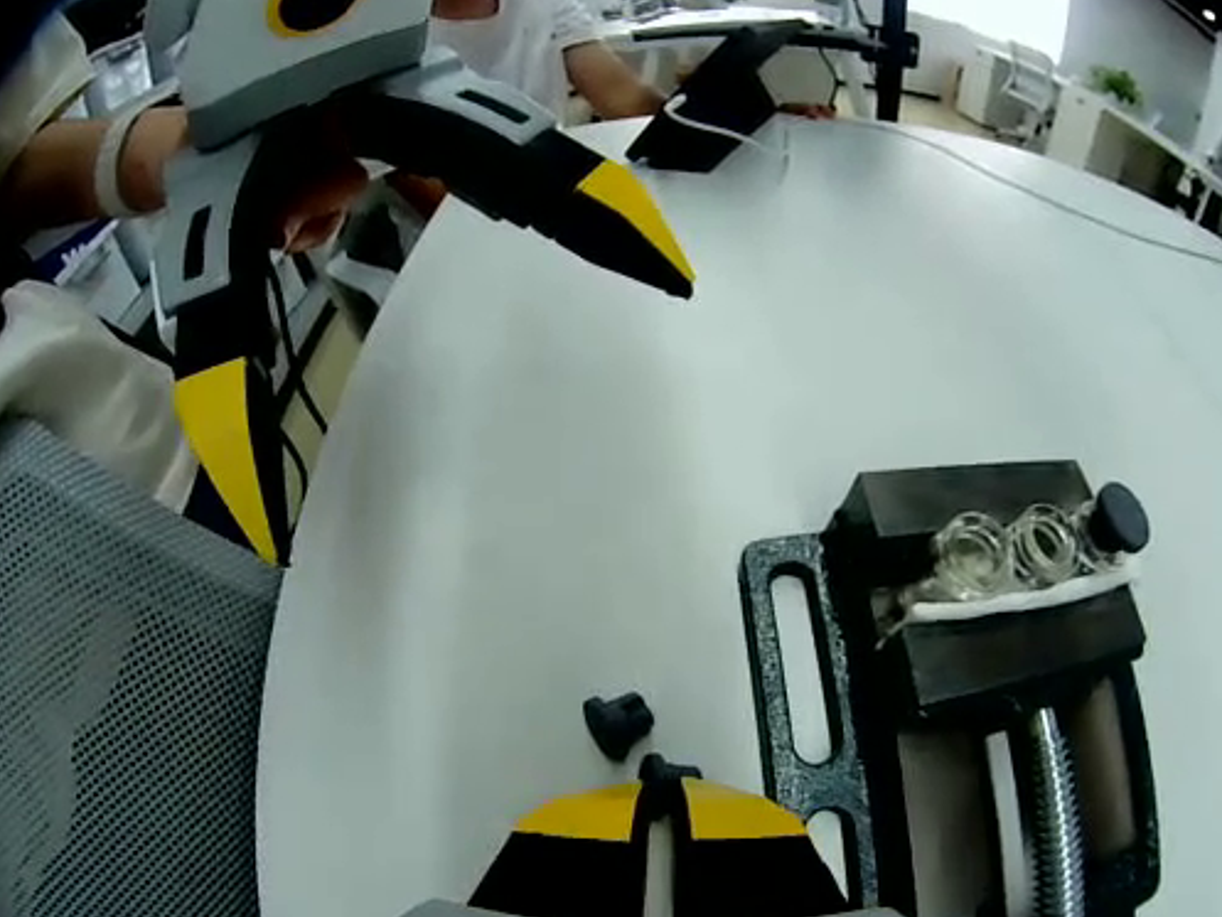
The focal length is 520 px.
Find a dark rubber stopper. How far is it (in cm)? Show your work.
Position in the image: (618, 724)
Edge pixels: (592, 736), (647, 708)
Span in pixels = sqrt((647 - 592)**2 + (736 - 708)**2) = 62 px
Actual span ~ 1.7 cm
Depth = focal length * actual span / span in pixels = 520 * 1.7 / 62 = 14.3 cm
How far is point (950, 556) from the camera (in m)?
0.109
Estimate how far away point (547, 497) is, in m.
0.185
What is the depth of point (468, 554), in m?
0.176
